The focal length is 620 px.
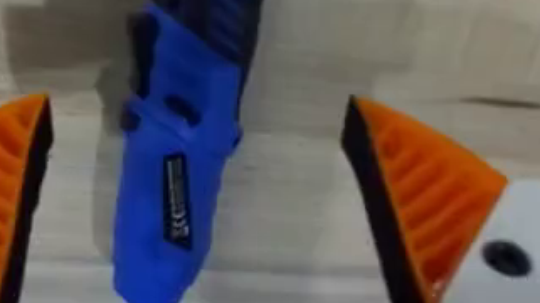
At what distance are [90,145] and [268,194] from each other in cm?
10.1

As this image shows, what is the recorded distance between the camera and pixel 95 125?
0.959 feet

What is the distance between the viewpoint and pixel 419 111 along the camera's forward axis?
0.342 metres

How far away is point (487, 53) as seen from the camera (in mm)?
334

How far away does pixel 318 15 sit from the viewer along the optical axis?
29.6 cm

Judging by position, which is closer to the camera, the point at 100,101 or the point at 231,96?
the point at 231,96

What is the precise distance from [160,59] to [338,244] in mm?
188

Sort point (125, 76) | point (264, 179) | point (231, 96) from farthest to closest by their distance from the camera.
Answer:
point (264, 179) > point (125, 76) > point (231, 96)

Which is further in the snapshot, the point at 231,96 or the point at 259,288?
the point at 259,288

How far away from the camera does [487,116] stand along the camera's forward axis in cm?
35.6

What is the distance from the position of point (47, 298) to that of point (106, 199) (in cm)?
7.2

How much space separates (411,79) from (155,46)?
153 millimetres

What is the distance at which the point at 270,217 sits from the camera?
0.350m

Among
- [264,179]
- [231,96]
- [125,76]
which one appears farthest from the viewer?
[264,179]

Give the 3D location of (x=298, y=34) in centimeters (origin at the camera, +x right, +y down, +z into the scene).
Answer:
(1.4, -5.7, 29.8)

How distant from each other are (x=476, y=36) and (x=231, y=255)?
17.7cm

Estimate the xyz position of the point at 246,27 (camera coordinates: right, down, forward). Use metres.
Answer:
(-0.009, -0.049, 0.240)

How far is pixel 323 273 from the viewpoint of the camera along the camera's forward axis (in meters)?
0.384

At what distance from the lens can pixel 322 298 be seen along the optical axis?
15.53 inches

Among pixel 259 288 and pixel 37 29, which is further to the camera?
pixel 259 288

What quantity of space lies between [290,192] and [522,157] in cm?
14.0

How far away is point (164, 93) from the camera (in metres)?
0.234

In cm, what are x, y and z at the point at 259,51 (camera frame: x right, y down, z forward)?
(-0.5, -4.9, 29.7)
